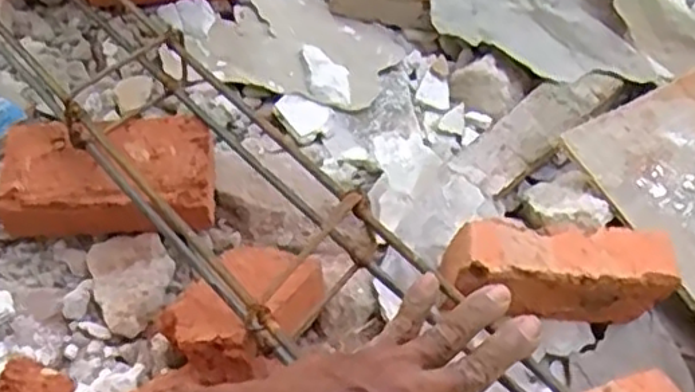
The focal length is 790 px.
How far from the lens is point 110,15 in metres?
0.77

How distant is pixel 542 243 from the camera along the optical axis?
0.57 meters

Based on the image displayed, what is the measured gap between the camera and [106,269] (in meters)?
0.60

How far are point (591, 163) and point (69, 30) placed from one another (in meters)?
0.50

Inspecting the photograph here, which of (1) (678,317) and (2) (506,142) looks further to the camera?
(2) (506,142)

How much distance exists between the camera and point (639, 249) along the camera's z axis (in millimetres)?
573

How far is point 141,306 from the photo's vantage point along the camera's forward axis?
1.917ft

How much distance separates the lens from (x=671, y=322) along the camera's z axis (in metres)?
0.63

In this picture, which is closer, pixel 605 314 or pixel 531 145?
pixel 605 314

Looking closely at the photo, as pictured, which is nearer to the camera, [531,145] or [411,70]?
[531,145]

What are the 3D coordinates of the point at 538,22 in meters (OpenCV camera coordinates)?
(0.184, -0.167, 0.771)

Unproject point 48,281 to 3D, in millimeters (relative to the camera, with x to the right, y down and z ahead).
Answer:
(-233, 67, 604)

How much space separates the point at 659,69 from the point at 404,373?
0.47 metres

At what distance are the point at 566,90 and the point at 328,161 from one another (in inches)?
9.48

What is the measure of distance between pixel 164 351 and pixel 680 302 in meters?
0.40

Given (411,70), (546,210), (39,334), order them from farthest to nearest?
1. (411,70)
2. (546,210)
3. (39,334)

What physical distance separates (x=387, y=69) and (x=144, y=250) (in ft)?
1.00

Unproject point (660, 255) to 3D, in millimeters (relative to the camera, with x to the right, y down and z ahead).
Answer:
(222, 43, 573)

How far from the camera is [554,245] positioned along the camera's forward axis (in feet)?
1.87

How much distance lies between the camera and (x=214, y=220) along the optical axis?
0.62m

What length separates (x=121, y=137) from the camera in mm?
600

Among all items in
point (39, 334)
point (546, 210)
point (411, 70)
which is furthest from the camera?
point (411, 70)

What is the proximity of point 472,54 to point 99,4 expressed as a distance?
1.226 feet
